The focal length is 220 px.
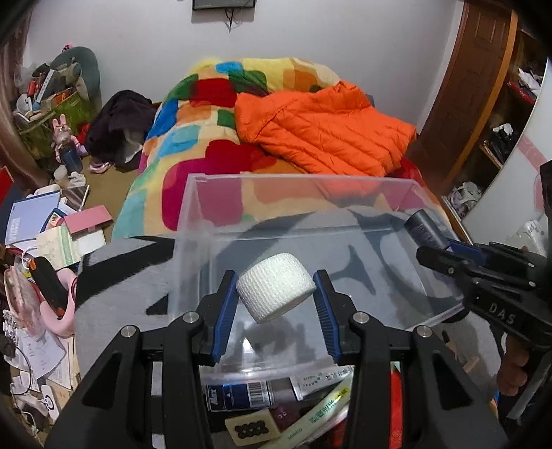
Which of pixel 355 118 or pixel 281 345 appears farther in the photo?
pixel 355 118

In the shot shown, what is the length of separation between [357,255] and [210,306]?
0.196 m

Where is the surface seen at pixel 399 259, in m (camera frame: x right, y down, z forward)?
(0.154, 0.044, 0.239)

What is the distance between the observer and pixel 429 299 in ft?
0.661

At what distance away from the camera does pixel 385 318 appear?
7.31 inches

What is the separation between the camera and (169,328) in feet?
0.219

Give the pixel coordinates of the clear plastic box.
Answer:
(192, 219)

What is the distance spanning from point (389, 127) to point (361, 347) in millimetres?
578

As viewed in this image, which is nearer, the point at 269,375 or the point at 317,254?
the point at 269,375

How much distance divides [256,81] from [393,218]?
67.9cm

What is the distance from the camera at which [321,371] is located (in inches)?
5.55

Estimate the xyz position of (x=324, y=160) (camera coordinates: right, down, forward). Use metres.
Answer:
(0.103, -0.136, 0.439)

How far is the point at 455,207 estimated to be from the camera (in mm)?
1157

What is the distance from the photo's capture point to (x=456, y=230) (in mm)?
1120

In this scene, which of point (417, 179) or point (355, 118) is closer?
point (355, 118)

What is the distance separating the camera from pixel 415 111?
178.0cm

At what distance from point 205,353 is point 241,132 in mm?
551

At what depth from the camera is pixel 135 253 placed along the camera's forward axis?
0.670 feet
